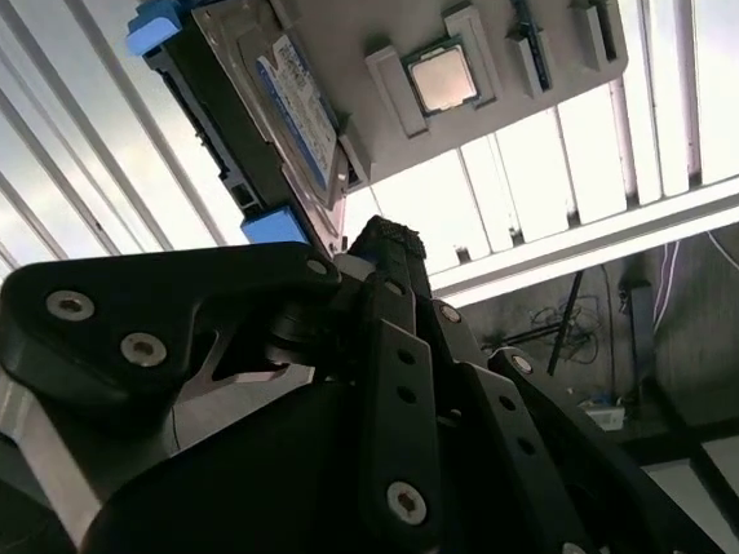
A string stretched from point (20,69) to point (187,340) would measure 12.9 inches.
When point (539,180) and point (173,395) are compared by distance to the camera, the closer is point (173,395).
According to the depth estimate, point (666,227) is 14.3 inches from the camera.
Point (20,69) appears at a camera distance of 12.1 inches.
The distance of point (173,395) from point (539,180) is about 12.6 inches.
